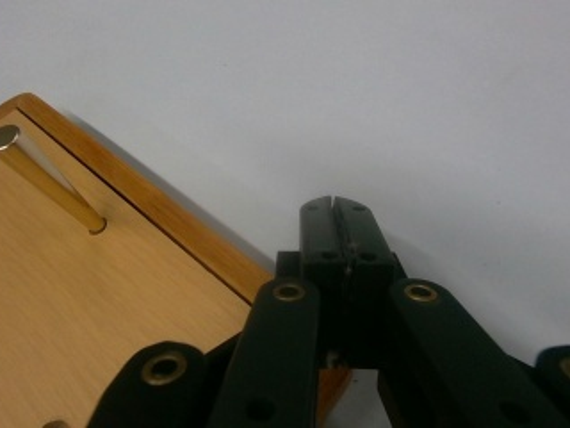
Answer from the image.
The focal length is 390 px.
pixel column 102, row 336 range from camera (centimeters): 10.2
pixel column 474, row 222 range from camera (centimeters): 12.6
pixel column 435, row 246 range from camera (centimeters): 12.4
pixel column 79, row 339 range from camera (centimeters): 10.3
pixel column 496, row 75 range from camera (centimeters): 15.8
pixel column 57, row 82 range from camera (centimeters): 20.0
